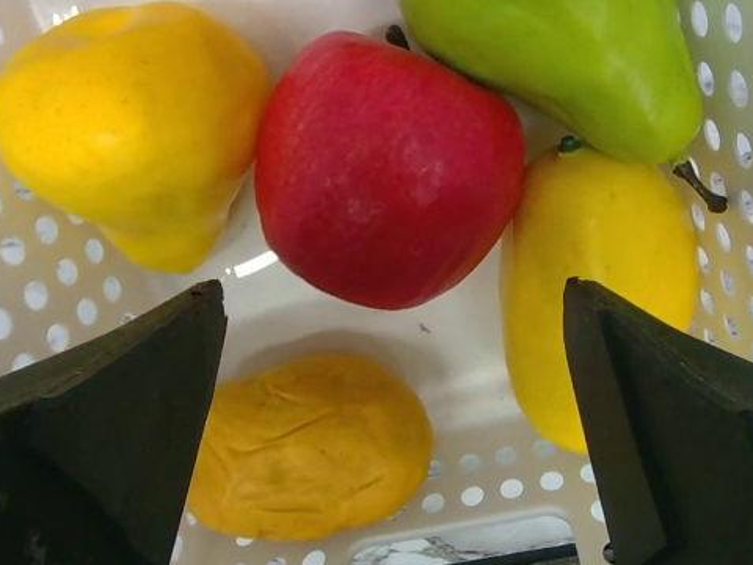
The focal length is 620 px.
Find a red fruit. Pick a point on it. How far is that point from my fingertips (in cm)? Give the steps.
Where the fingertips would meet: pixel (396, 298), depth ≈ 14.9 cm
Red fruit: pixel (389, 162), depth ≈ 14.1 cm
Ahead = object depth - fingertip depth = 14.1 - 14.9 = -0.8 cm
Right of the fingertips ≈ -0.1 cm
Down from the fingertips ≈ -3.2 cm
Total distance = √(ahead² + right² + down²) = √((-0.8)² + (-0.1)² + (-3.2)²) = 3.3 cm
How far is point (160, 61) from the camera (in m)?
0.151
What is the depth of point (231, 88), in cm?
16.3
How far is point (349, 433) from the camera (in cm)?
20.2
